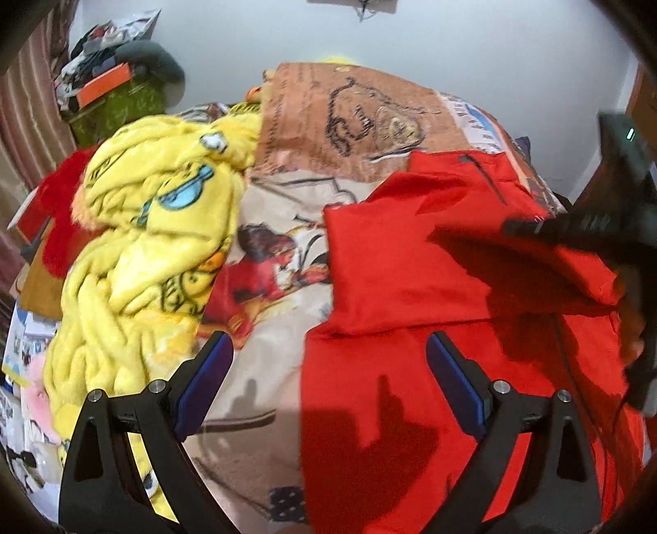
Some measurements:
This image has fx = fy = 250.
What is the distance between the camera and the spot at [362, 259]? It's roughly 265 mm from the lens.
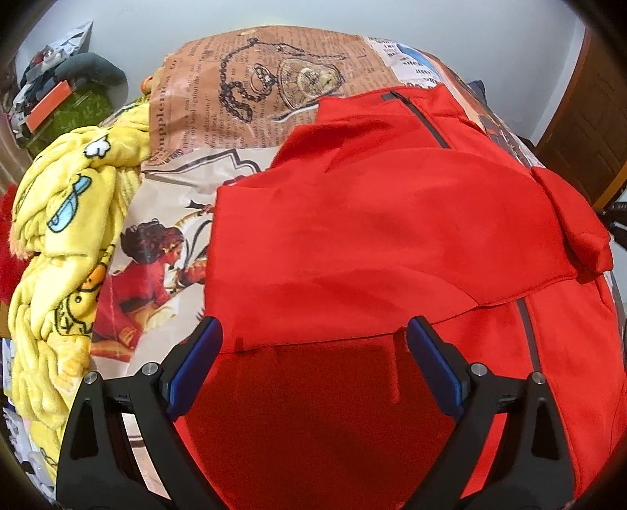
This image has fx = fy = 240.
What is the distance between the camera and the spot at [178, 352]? It's roughly 77 mm from the lens.
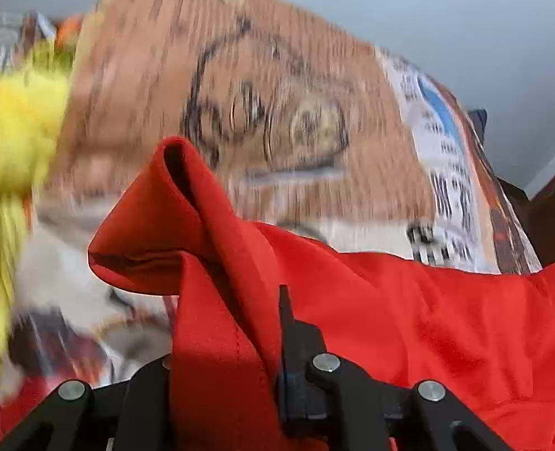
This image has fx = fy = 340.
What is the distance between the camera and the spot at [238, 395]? It's roughly 71 mm from the lens.
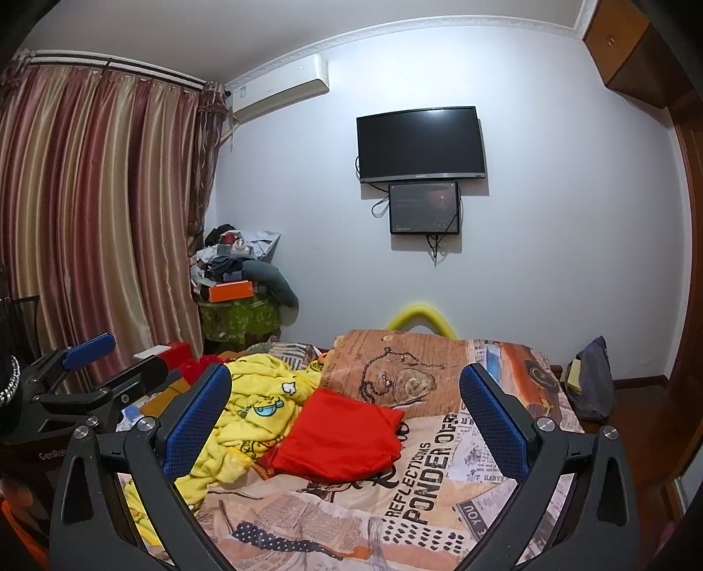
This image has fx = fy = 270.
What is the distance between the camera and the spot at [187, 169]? It's roughly 1547 mm from the lens.
